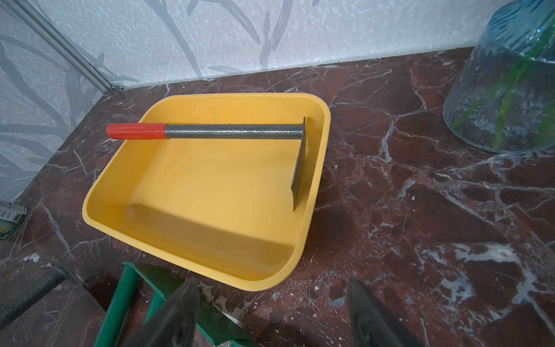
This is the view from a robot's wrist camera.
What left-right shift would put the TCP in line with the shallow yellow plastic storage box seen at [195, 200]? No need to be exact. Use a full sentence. The left-right offset of the shallow yellow plastic storage box seen at [195, 200] with respect to the end effector is 0.13 m left.
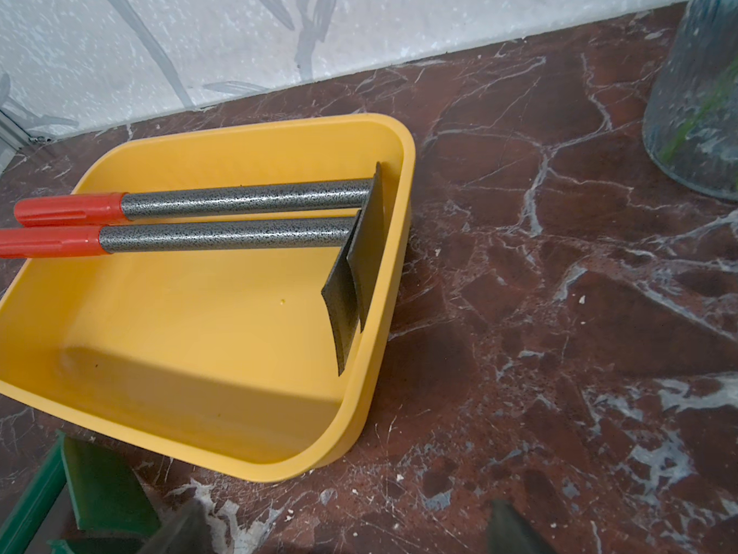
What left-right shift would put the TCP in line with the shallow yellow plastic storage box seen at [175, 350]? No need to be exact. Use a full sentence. The left-right offset of the shallow yellow plastic storage box seen at [175, 350] with respect to the end effector is 0.15 m left.
